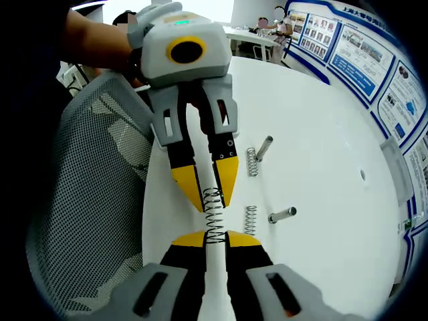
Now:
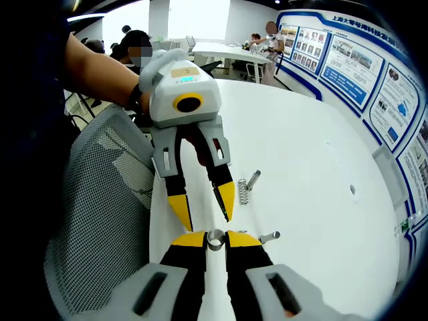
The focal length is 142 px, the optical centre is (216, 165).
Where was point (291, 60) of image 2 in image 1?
[300, 46]
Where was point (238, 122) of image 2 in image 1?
[245, 93]
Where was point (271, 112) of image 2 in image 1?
[280, 87]
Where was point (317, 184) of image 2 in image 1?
[329, 164]
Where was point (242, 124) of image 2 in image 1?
[250, 96]
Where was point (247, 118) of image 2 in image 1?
[255, 91]
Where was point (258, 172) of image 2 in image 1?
[270, 138]
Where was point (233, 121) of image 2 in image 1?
[240, 92]
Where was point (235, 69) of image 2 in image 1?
[242, 51]
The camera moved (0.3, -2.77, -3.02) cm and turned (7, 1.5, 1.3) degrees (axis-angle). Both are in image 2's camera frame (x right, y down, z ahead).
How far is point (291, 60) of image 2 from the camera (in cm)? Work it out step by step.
Same point in image 1: (300, 46)
Lens distortion: too large to triangulate
Depth ≈ 236.0 cm
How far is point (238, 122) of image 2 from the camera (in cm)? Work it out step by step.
Same point in image 1: (245, 93)
Lens distortion: too large to triangulate
Depth ≈ 41.9 cm
